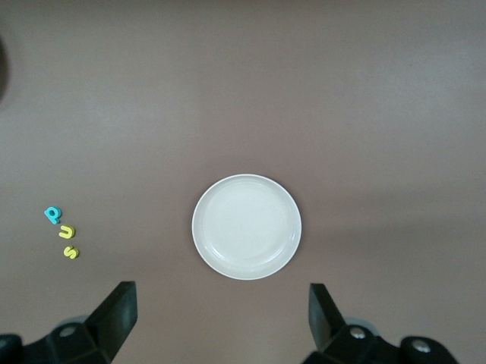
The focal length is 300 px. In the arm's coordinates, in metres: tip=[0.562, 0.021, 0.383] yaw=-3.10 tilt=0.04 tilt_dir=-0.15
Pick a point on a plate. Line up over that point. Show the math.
Plate: pixel (247, 224)
Spot straight below the gripper: (245, 193)
Offset right in the picture ~ 0.002 m
Offset up in the picture ~ -0.058 m
Picture right, in the arm's axes = (cos(yaw), sin(yaw)) = (cos(-3.10), sin(-3.10)) = (-0.999, -0.042)
Picture up, in the arm's axes = (-sin(yaw), cos(yaw)) = (0.042, -0.999)
Move = offset right * picture right + offset up * picture up = 0.002 * (-0.999, -0.042) + (-0.058) * (0.042, -0.999) = (-0.004, 0.058) m
Goal = tip + move = (0.562, 0.021) + (-0.004, 0.058) = (0.558, 0.079) m
Length of the move = sqrt((-0.004)**2 + 0.058**2) = 0.058 m
Lined up before moving (within 0.02 m)? 0.058 >= 0.02, so no
